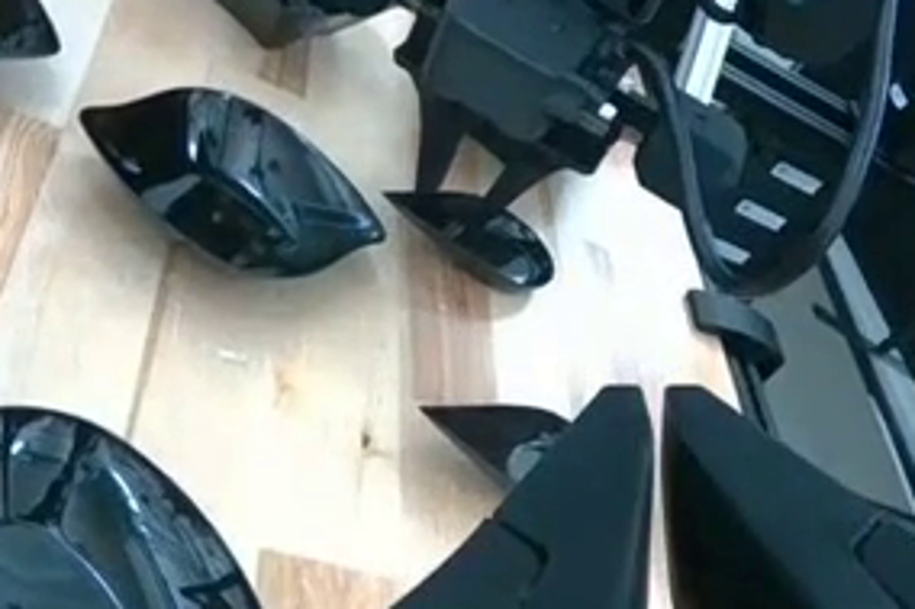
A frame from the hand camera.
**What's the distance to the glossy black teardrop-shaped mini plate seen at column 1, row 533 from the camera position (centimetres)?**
Approximately 24.5 centimetres.

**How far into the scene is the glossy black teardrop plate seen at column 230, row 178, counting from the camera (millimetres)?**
Approximately 366 millimetres.

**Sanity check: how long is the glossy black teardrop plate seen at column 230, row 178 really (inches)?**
Approximately 3.6 inches.

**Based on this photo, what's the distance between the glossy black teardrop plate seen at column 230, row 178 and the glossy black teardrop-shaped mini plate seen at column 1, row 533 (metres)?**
Approximately 0.153 metres.

